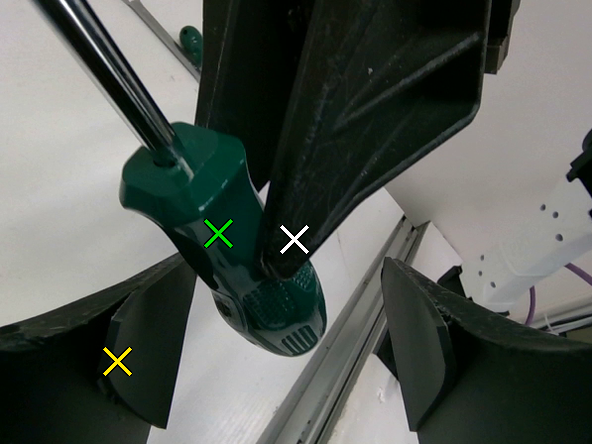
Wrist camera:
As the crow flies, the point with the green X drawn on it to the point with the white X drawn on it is 0.8 inches.
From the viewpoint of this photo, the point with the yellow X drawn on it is 3.5 inches away.
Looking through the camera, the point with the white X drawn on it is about 3.5 inches away.
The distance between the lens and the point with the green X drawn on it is 3.0 inches.
